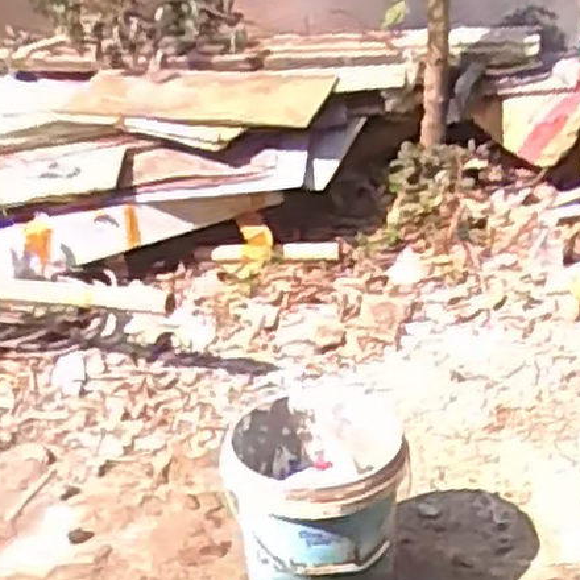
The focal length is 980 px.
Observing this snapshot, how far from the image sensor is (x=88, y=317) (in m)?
2.505

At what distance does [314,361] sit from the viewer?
2481 mm

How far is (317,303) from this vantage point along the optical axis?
2.644 metres

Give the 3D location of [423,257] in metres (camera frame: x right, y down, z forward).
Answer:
(0.383, -0.092, 2.797)

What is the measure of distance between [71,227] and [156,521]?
106.5 centimetres

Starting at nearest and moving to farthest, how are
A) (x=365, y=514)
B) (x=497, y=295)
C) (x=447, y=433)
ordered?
(x=365, y=514) → (x=447, y=433) → (x=497, y=295)

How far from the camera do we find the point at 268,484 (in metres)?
1.582

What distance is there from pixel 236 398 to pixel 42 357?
1.864 feet

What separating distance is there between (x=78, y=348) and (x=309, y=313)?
612mm

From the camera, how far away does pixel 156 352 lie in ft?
8.309

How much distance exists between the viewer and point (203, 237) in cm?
292.2

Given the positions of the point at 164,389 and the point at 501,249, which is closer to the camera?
the point at 164,389

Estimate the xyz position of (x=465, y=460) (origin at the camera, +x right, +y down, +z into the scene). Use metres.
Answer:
(0.382, 0.371, 2.119)

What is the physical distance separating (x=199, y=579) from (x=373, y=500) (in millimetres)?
486

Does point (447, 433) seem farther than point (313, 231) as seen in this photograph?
No

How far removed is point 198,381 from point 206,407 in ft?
0.397

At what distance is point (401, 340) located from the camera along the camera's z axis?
2495 millimetres

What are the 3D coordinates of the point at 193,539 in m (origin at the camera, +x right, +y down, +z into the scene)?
(-0.196, 0.506, 1.968)

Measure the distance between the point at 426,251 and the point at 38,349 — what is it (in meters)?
1.120

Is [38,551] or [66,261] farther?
[66,261]

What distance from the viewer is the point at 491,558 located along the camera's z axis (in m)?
1.847

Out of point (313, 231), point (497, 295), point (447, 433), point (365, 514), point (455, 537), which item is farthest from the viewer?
point (313, 231)

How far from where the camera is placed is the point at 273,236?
9.351 feet
